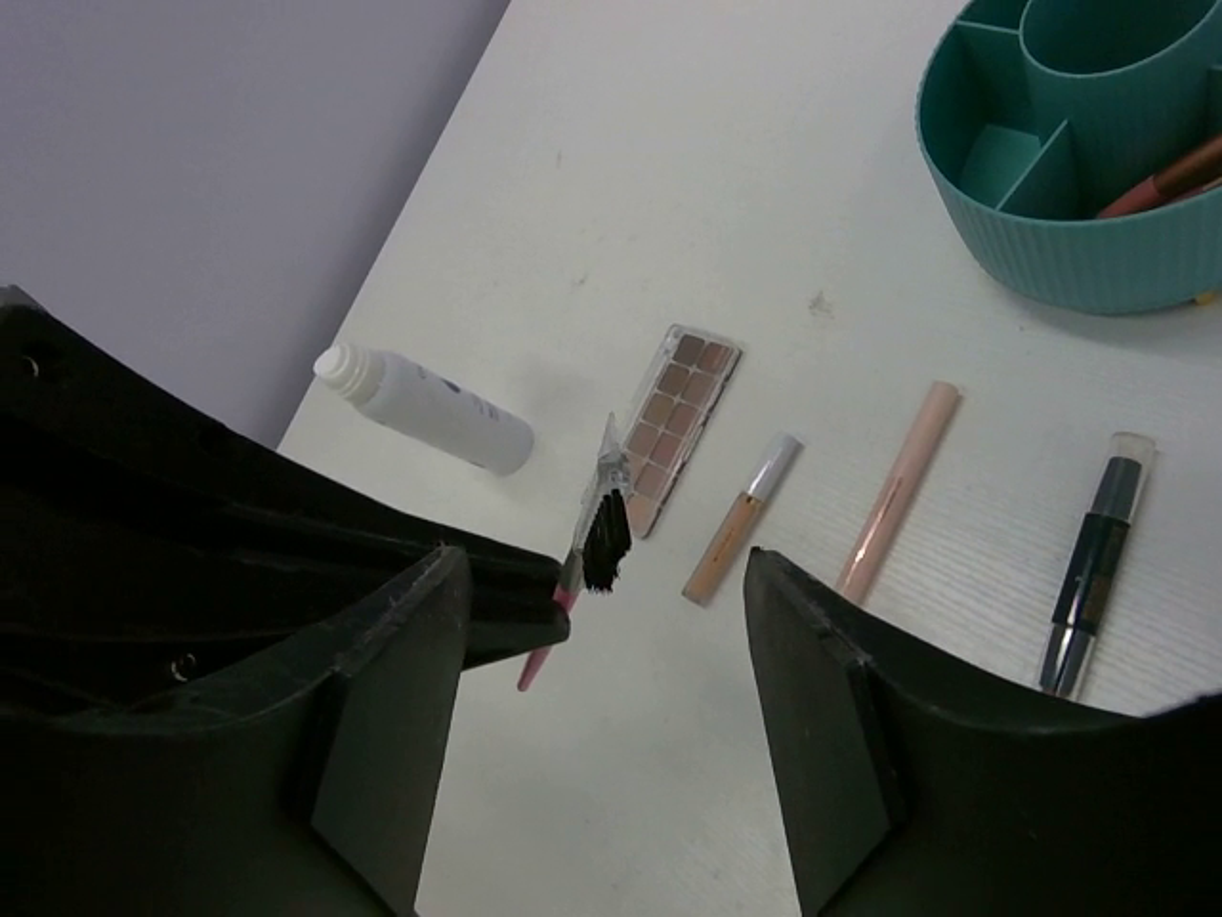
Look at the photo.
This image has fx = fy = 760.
From which side should air be blown at the white bottle located at <392, 390> to move it toward the photo's middle, right or left?
Answer:
Left
If a laser pointer held at the white bottle located at <392, 390> put its dot on the brown eyeshadow palette, in which direction across the image was it shining, right or left?
Answer:
Right
